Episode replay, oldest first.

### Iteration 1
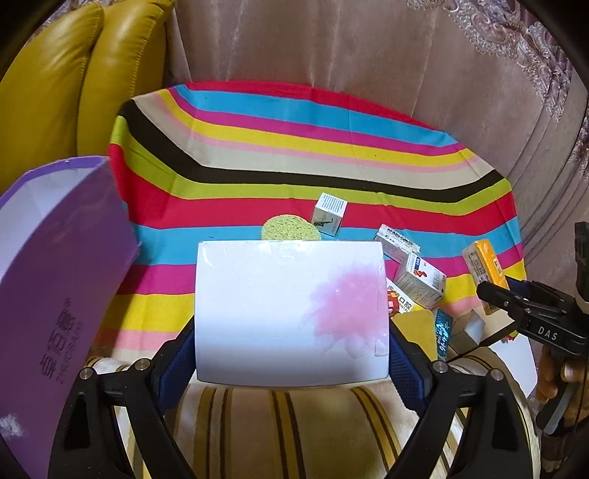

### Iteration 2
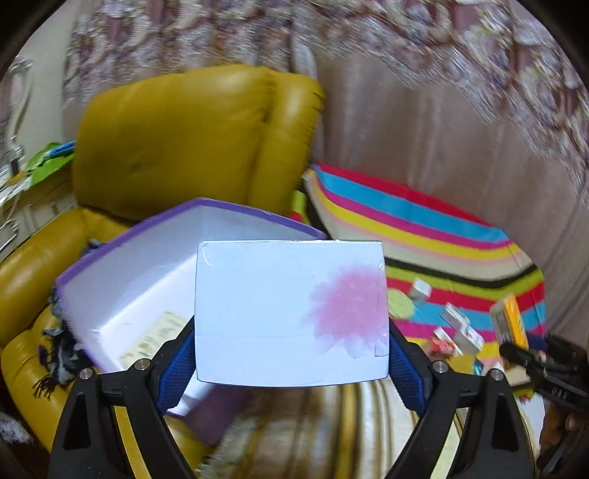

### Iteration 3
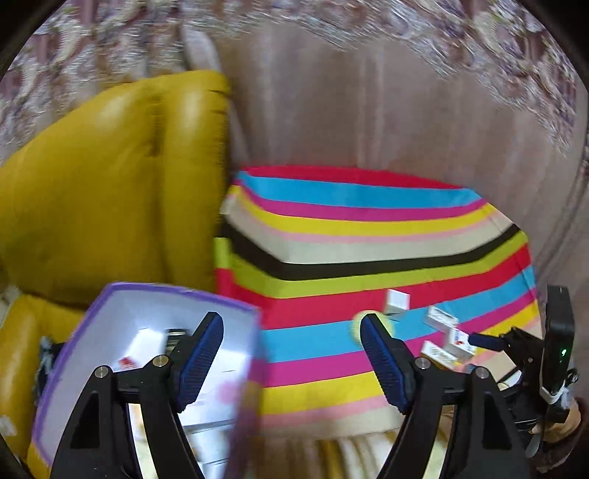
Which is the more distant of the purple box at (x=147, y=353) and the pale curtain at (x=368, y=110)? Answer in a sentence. It would be the pale curtain.
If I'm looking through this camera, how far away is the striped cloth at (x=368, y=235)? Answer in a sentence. That's 0.564 m.
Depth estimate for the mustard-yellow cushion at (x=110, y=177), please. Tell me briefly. Roughly 0.217 m.
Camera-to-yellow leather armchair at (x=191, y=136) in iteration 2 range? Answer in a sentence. I'd say 0.345 m.
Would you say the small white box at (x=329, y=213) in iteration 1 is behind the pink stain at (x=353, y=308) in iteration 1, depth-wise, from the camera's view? yep
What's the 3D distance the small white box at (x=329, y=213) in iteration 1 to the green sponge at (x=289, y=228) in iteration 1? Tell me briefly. About 0.057 m apart.
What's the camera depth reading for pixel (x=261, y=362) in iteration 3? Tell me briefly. About 0.271 m from the camera.
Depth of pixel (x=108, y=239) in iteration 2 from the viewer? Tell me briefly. About 0.490 m.
